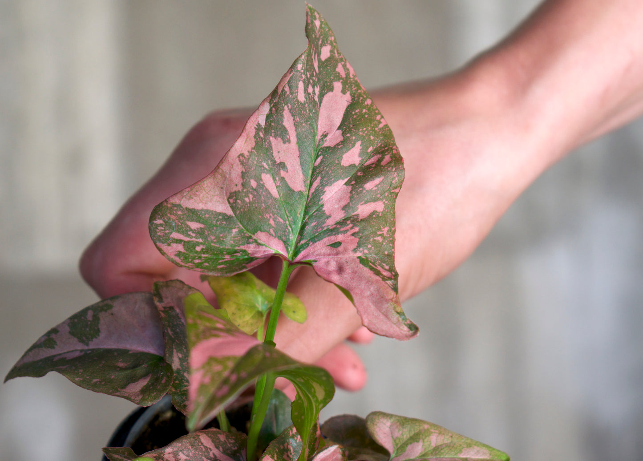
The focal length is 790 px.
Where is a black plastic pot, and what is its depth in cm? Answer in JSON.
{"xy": [163, 426], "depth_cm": 22.8}
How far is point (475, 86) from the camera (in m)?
0.31
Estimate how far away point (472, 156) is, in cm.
28.6
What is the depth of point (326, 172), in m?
0.16
